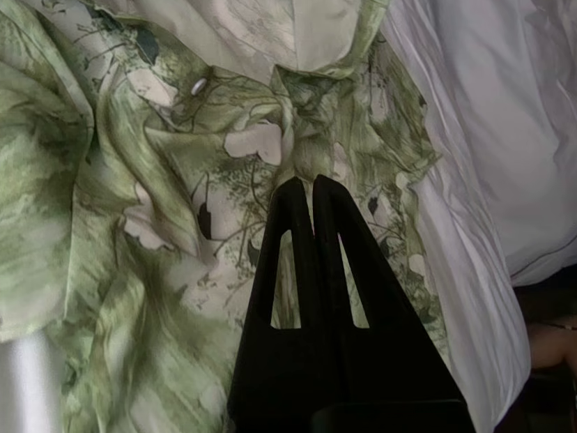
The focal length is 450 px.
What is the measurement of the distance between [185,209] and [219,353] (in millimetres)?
91

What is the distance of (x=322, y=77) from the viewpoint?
41.6 centimetres

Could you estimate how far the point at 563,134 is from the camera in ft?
3.72

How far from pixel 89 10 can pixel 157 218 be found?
0.443 feet

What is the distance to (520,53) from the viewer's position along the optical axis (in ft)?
3.63

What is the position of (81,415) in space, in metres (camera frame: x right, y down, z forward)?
(-0.106, 0.102, 0.223)

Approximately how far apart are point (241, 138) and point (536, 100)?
1047 millimetres

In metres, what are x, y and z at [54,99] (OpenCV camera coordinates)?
(-0.125, -0.062, 0.230)

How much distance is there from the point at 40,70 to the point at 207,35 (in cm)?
15.1

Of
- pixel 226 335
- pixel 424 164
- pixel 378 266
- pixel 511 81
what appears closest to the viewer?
pixel 378 266

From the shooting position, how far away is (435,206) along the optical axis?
21.83 inches

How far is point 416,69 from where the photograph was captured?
60.4cm

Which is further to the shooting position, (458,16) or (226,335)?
(458,16)

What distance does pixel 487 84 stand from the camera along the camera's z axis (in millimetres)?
1149

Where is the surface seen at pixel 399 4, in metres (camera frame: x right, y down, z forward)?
(0.149, -0.288, 0.615)

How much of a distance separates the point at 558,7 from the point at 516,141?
427 millimetres

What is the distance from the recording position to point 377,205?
0.45m

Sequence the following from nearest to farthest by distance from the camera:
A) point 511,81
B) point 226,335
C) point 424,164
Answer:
point 226,335 < point 424,164 < point 511,81

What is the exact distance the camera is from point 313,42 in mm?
420

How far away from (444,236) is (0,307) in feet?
1.57

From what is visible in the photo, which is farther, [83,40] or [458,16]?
[458,16]

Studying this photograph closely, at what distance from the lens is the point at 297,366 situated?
7.9 centimetres

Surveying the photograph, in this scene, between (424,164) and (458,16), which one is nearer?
(424,164)
